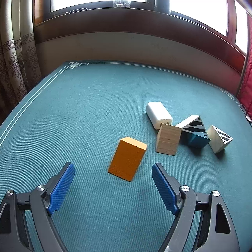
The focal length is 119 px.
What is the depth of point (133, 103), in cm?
21.7
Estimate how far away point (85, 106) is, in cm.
20.9
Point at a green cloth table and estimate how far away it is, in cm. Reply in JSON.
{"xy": [73, 116], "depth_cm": 19.2}
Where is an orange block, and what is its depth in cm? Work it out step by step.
Pixel: (127, 158)
Edge pixels: (114, 153), (139, 163)
Span in the image = √((139 − 114)² + (163 − 153)²) = 27 px
Actual span ≈ 3.0 cm
Depth = focal length × actual span ÷ span in the image = 119 × 3.0 ÷ 27 = 13.2 cm
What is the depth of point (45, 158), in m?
0.14
